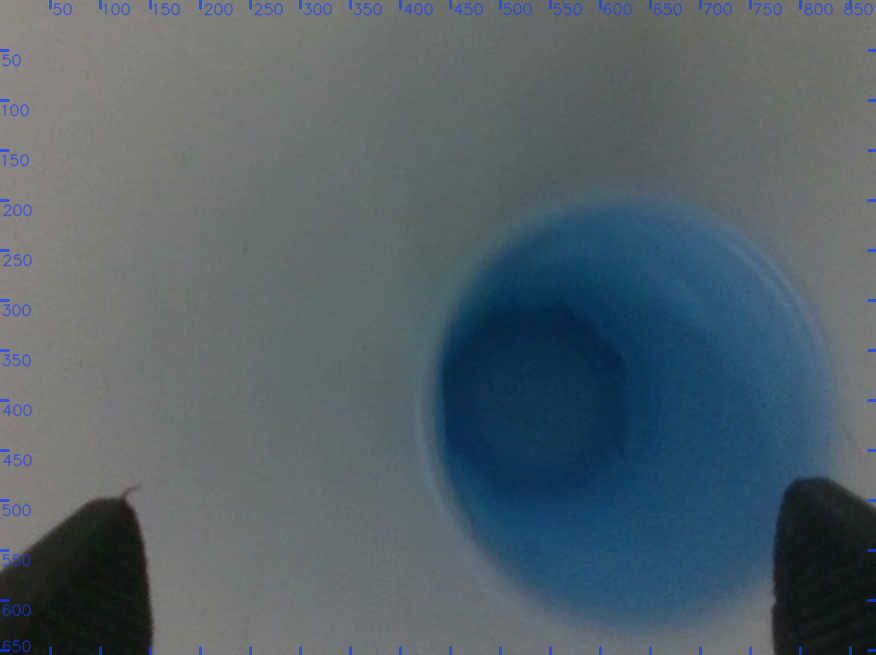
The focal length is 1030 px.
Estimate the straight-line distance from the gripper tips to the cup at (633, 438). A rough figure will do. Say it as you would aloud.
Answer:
thirteen centimetres
